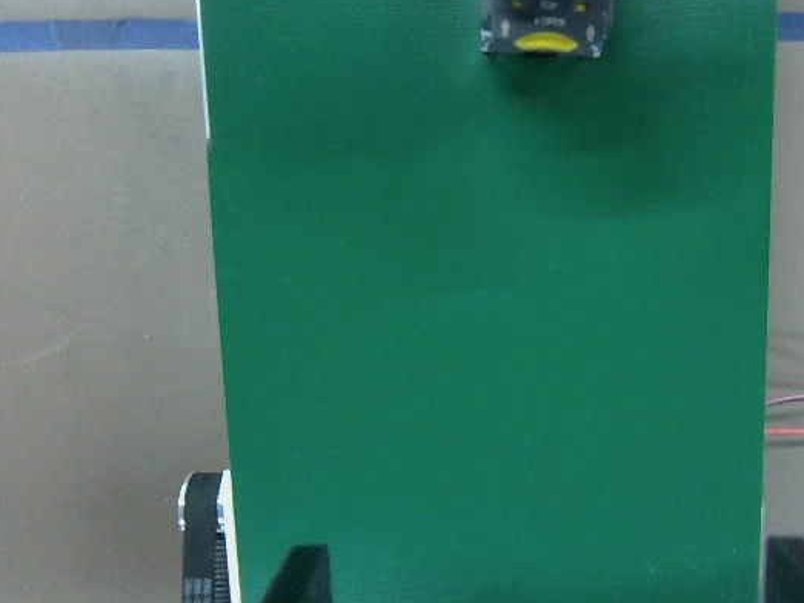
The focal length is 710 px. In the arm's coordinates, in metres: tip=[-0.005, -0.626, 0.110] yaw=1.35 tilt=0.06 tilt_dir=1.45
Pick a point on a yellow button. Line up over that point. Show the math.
Yellow button: pixel (540, 40)
Spot straight below the gripper: (527, 497)
Error right in the picture ≈ 0.003 m
Error up in the picture ≈ 0.116 m
Picture right, in the arm's axes = (cos(yaw), sin(yaw)) = (cos(1.35), sin(1.35)) = (0.219, 0.976)
Picture up, in the arm's axes = (-sin(yaw), cos(yaw)) = (-0.976, 0.219)
Move = error right × picture right + error up × picture up = 0.003 × (0.219, 0.976) + 0.116 × (-0.976, 0.219) = (-0.113, 0.028) m
New position = tip + move = (-0.005, -0.626) + (-0.113, 0.028) = (-0.118, -0.598) m
Distance to move = √((-0.113)² + 0.028²) = 0.116 m
Lined up before moving (within 0.02 m)? 0.116 ≥ 0.02, so no
